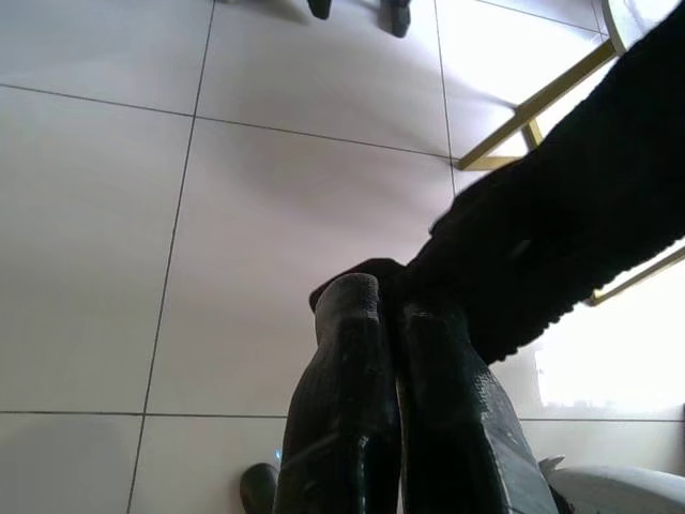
For point (x=497, y=293) versus point (x=337, y=196), closer to the camera is point (x=497, y=293).
In camera coordinates, point (x=615, y=76) has a depth of 9.8 centimetres.
Relative to the camera, point (x=231, y=220) sits at a depth of 80.8 centimetres.
Point (x=41, y=91) sits 79.6 centimetres from the camera.
Point (x=588, y=378) is at a depth of 96.6 centimetres.
